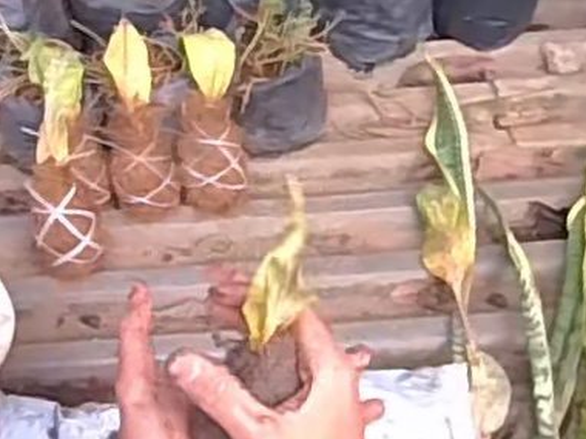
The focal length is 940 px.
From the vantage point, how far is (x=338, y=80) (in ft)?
3.776

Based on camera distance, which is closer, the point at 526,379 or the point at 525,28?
the point at 526,379

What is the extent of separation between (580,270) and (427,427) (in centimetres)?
24.6

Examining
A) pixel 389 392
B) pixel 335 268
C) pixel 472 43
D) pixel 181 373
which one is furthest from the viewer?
pixel 472 43

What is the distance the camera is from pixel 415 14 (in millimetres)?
1105

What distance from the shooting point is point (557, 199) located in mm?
1026

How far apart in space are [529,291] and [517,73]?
0.353 metres

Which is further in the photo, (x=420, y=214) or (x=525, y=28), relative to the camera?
(x=525, y=28)

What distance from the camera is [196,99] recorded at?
953 mm

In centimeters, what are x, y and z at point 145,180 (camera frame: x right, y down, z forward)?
(-15.5, -4.1, 97.5)

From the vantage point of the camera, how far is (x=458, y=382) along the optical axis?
855 mm

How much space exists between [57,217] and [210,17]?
0.302m

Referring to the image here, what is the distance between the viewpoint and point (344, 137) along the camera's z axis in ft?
3.632

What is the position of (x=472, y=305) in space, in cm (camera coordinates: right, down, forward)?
(17.9, 8.6, 95.6)

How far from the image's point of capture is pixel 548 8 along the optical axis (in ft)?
4.093

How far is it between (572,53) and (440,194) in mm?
315

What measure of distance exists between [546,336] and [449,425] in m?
0.147

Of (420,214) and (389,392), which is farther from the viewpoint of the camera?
(420,214)

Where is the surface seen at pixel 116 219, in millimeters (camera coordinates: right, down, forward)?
(-188, 0, 991)

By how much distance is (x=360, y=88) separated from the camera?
114.3 centimetres

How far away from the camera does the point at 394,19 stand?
1098mm

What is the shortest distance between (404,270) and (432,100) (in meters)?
0.252

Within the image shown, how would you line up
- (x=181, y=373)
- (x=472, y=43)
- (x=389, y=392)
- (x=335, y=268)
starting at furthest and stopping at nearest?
(x=472, y=43), (x=335, y=268), (x=389, y=392), (x=181, y=373)
